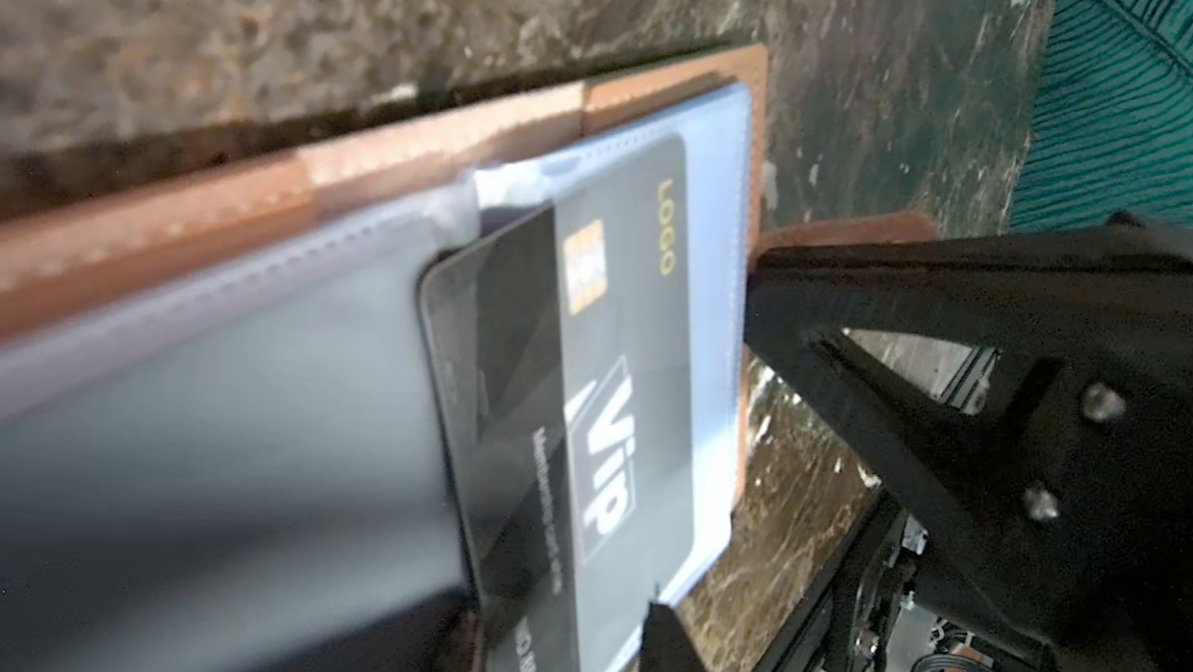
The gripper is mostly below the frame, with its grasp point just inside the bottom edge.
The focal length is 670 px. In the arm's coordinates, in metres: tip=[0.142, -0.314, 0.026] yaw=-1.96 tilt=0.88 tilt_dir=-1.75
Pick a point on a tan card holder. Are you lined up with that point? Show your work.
Tan card holder: at (134, 279)
Spot straight below the gripper: (517, 623)
Error right in the image ≈ -0.040 m
Error up in the image ≈ 0.059 m
Image right, in the arm's axes = (cos(yaw), sin(yaw)) = (cos(-1.96), sin(-1.96)) = (-0.379, -0.925)
Image up, in the arm's axes = (-sin(yaw), cos(yaw)) = (0.925, -0.379)
Move = error right · image right + error up · image up = -0.040 · (-0.379, -0.925) + 0.059 · (0.925, -0.379) = (0.070, 0.015) m
Target = tip + move = (0.142, -0.314) + (0.070, 0.015) = (0.212, -0.299) m
Distance to move = √(0.070² + 0.015²) = 0.072 m
Lined up (within 0.02 m)? 0.072 ≥ 0.02, so no
